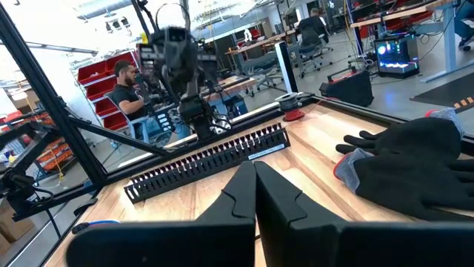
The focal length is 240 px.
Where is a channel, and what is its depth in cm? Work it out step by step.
Pixel: (215, 160)
Endpoints: (126, 193), (285, 133)
Size in pixels = sqrt((285 - 126)**2 + (193 - 133)**2) = 170 px
Real size ~ 39.5 cm
Distance from the camera = focal length * real size / size in pixels = 240 * 39.5 / 170 = 55.8 cm
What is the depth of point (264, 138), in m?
0.552
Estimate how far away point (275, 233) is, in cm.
7.3
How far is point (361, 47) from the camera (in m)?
3.682
